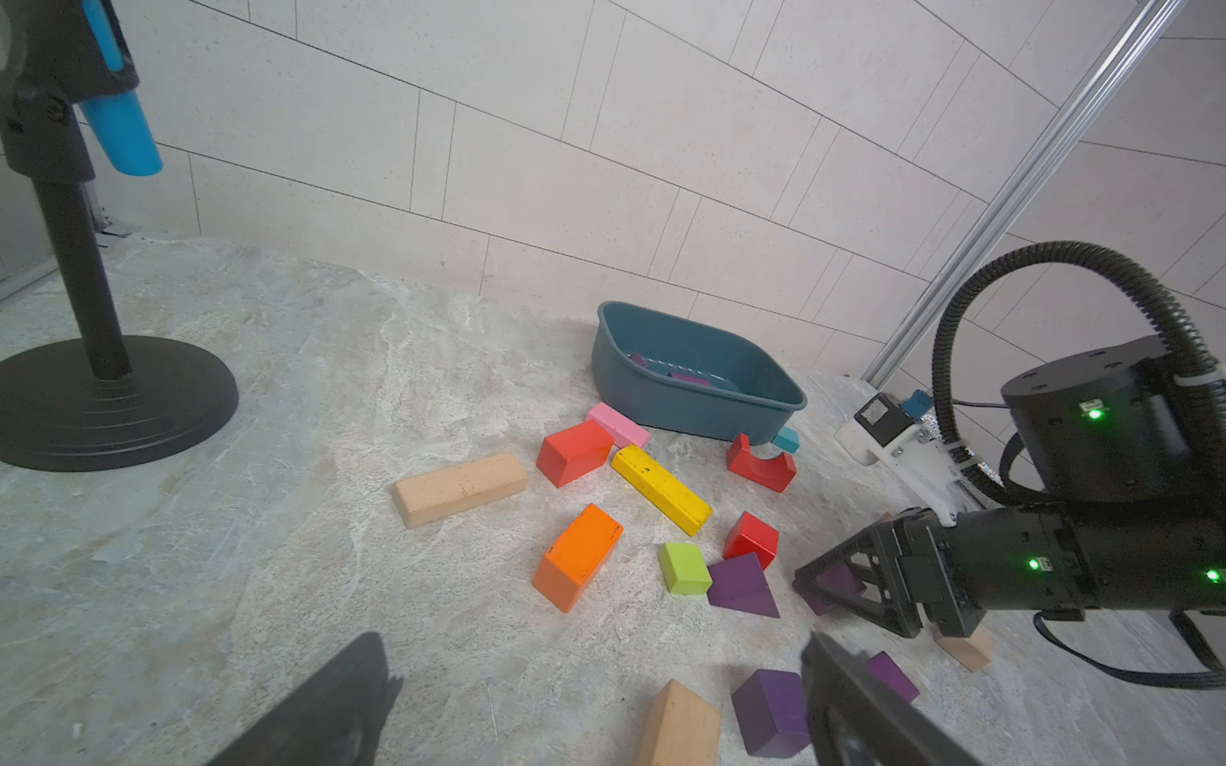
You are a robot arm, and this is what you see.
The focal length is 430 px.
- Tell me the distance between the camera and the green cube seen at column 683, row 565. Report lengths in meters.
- From where the picture was taken, the green cube seen at column 683, row 565 is about 0.319 meters away.
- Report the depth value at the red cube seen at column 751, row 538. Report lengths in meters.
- Relative to the camera, the red cube seen at column 751, row 538 sits at a depth of 0.351 meters.
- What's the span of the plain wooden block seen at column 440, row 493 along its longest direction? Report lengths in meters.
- The estimated length of the plain wooden block seen at column 440, row 493 is 0.091 meters.
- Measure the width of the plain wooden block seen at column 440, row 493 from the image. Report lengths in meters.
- The span of the plain wooden block seen at column 440, row 493 from edge to edge is 0.032 meters.
